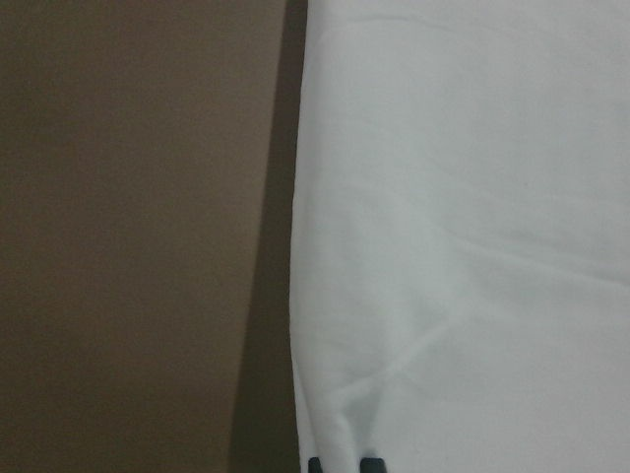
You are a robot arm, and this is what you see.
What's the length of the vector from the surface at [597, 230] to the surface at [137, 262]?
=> Straight line: 209 millimetres.
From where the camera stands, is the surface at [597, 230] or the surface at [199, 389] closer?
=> The surface at [199, 389] is closer.
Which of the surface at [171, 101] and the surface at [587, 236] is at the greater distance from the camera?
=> The surface at [587, 236] lies farther out.
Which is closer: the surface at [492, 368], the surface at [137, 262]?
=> The surface at [137, 262] sits closer.
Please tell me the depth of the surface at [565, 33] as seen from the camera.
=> Maybe 246 millimetres.
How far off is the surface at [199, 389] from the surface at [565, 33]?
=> About 255 millimetres, straight-line.
